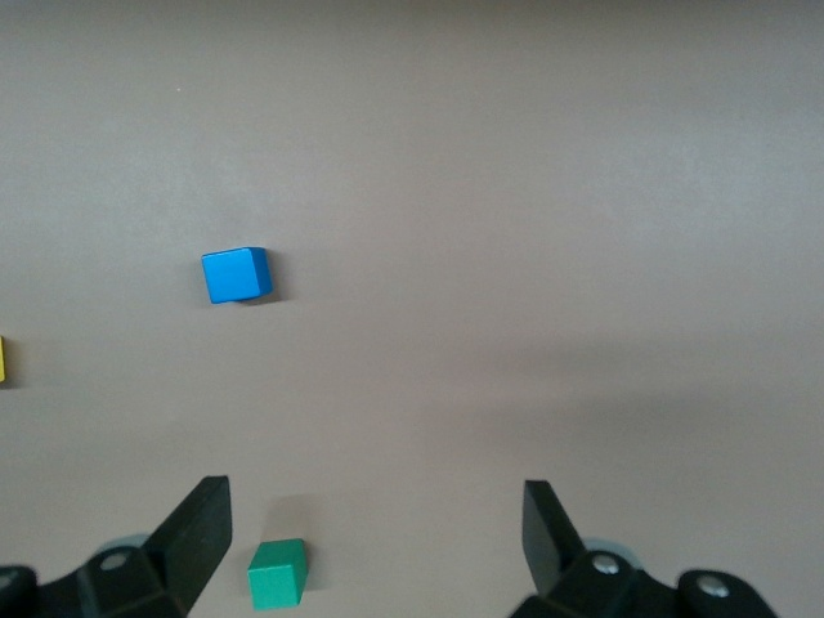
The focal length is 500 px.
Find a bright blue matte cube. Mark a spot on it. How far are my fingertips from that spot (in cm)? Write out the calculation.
Where the fingertips would meet: at (382, 492), depth ≈ 16.4 cm
Bright blue matte cube: at (236, 273), depth ≈ 48.3 cm
Forward = object depth − fingertip depth = 48.3 − 16.4 = 31.9 cm
Right of the fingertips ≈ -16.3 cm
Down from the fingertips ≈ -9.6 cm
Total distance = √(forward² + right² + down²) = √(31.9² + (-16.3)² + (-9.6)²) = 37.1 cm
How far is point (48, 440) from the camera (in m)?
0.546
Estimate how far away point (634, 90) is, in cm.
52.2
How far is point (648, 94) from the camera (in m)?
0.523
